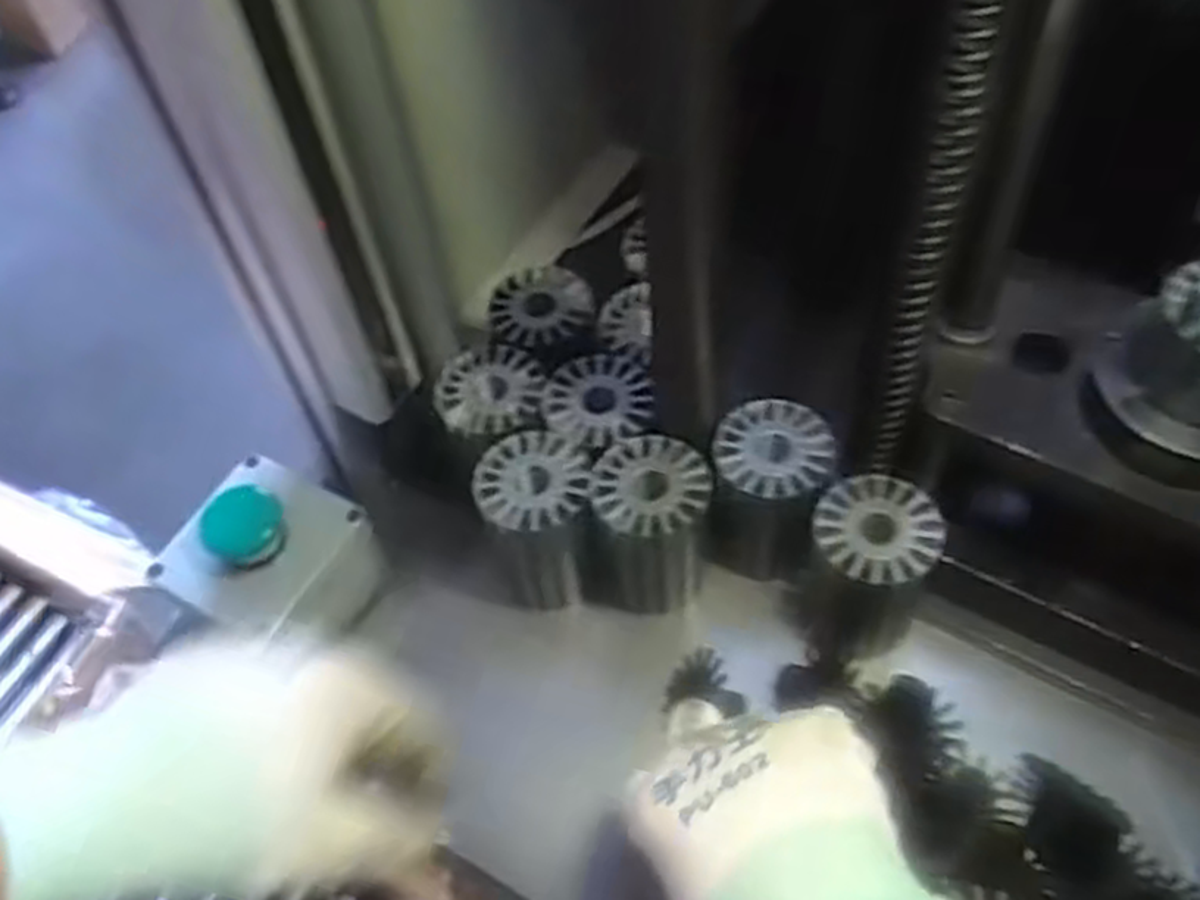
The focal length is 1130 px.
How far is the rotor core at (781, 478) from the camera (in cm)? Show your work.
Edge pixels: (773, 397), (773, 578)
Physical span ≈ 8.6 cm
Span in pixels = 578 - 397 = 181 px
Depth = focal length * physical span / span in pixels = 1130 * 8.6 / 181 = 53.7 cm
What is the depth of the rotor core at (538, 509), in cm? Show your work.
Edge pixels: (542, 429), (527, 606)
Physical span ≈ 8.5 cm
Span in pixels = sqrt((542 - 527)^2 + (606 - 429)^2) = 178 px
Depth = focal length * physical span / span in pixels = 1130 * 8.5 / 178 = 54.0 cm
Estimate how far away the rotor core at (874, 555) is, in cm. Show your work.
Edge pixels: (868, 473), (867, 658)
Physical span ≈ 8.4 cm
Span in pixels = sqrt((868 - 867)^2 + (658 - 473)^2) = 185 px
Depth = focal length * physical span / span in pixels = 1130 * 8.4 / 185 = 51.3 cm
